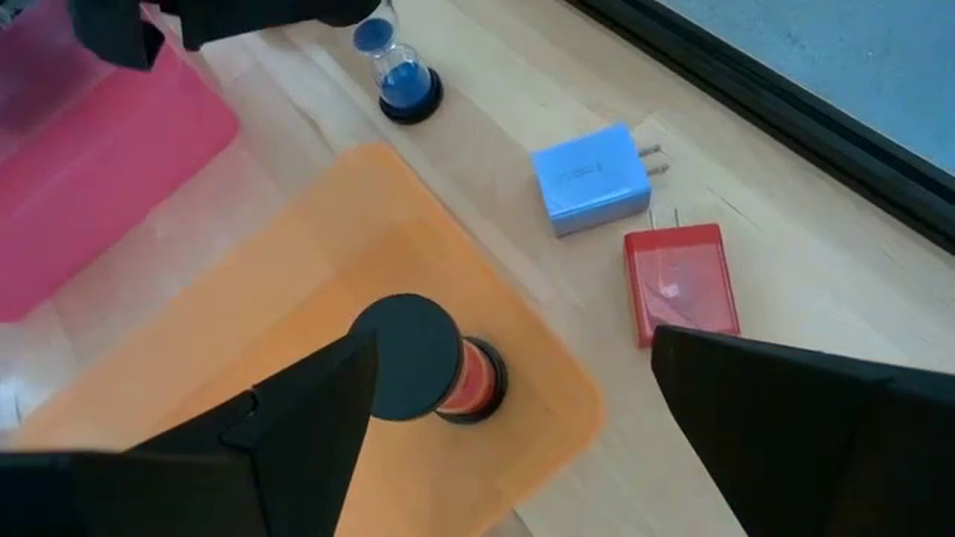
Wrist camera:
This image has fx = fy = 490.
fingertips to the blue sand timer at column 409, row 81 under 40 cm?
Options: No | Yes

Yes

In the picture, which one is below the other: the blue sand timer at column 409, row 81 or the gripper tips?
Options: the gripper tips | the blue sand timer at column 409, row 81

the gripper tips

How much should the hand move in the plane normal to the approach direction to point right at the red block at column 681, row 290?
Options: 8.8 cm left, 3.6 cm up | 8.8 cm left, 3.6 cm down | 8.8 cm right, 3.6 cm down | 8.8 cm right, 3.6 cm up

8.8 cm right, 3.6 cm down

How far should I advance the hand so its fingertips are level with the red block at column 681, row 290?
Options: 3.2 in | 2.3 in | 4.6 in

4.6 in

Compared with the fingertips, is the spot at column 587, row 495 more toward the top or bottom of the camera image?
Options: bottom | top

bottom

